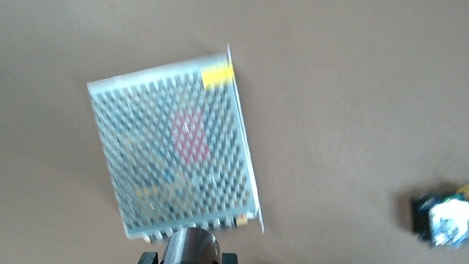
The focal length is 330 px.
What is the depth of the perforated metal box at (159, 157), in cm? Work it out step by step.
Real span ≈ 9.4 cm
Edges: (109, 168), (245, 139)
Apparent span = √((245 - 109)² + (168 - 139)²) = 139 px
Depth = focal length · real span / apparent span = 330 · 9.4 / 139 = 22.3 cm
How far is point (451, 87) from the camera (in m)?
0.249
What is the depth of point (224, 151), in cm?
21.7
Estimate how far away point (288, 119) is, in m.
0.255
